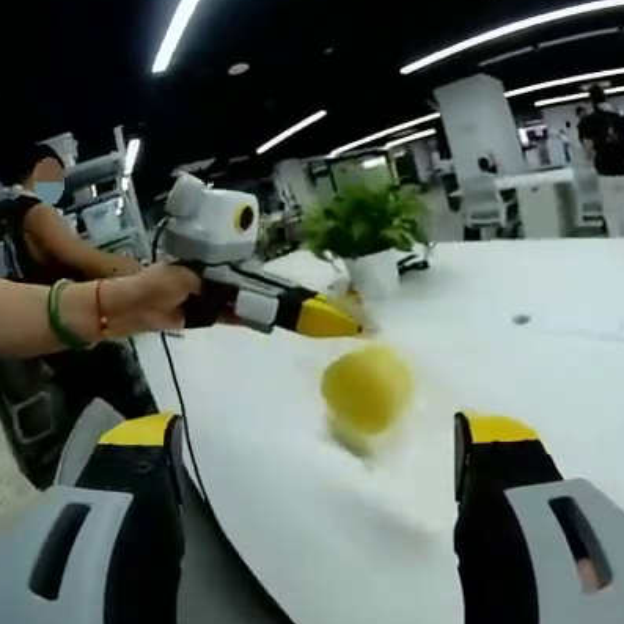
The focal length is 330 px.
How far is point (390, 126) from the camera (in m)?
5.079
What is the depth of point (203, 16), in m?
2.149
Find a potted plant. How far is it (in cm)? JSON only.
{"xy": [368, 222], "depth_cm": 84.7}
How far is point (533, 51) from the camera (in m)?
3.637
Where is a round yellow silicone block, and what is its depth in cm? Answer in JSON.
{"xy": [368, 384], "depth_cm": 24.8}
